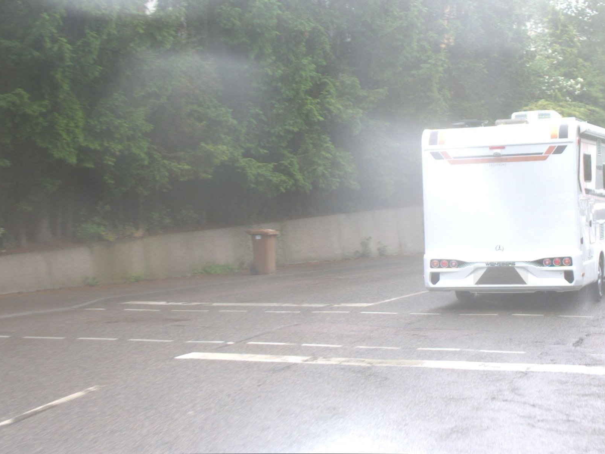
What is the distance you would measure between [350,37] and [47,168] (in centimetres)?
1227

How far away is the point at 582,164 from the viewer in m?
17.4

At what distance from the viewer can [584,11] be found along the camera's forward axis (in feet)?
169

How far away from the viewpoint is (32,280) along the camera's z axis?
2191 cm

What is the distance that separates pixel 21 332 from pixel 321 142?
15.4 metres

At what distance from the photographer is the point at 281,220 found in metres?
30.8

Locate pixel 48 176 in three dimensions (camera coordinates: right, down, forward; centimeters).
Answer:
(-435, -85, 2211)

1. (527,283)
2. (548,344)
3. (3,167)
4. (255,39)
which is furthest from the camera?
(255,39)

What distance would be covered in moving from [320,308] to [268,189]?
817cm

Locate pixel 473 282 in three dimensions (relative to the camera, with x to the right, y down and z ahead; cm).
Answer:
(236, 76, 1789)

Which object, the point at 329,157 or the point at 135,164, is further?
the point at 329,157

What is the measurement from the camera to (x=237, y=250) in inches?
1121

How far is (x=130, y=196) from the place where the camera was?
24683mm

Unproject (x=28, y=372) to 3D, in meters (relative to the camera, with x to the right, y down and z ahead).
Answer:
(-2.55, 1.34, 12.03)

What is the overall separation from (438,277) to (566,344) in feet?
12.2

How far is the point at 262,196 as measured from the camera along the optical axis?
30.0m

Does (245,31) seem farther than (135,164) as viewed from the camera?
Yes

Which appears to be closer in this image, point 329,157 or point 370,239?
point 329,157

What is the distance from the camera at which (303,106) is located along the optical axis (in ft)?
93.4

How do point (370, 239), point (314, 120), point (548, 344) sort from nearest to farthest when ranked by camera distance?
point (548, 344), point (314, 120), point (370, 239)

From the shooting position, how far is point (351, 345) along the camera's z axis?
47.8 feet

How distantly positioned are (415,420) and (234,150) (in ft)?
54.6

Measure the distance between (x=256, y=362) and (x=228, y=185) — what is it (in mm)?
15646
